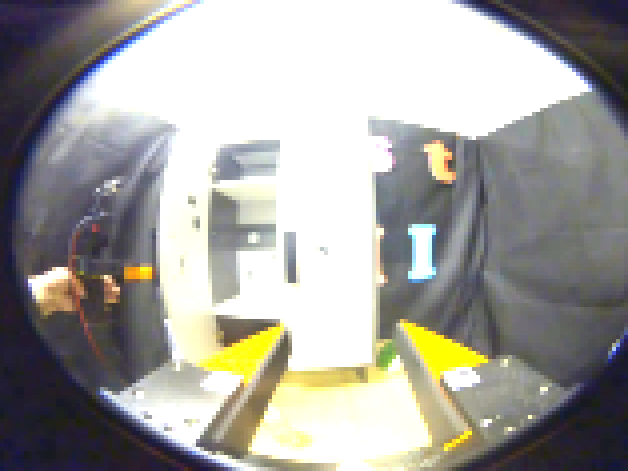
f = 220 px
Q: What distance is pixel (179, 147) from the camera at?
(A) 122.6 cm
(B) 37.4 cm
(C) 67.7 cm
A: B
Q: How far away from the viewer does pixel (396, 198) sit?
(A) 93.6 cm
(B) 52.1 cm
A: A
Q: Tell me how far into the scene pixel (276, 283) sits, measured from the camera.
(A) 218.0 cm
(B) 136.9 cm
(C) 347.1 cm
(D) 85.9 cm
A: D
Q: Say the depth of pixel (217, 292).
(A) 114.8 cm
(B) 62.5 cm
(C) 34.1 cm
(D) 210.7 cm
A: B
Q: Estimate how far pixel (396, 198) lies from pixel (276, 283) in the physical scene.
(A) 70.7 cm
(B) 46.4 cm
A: A
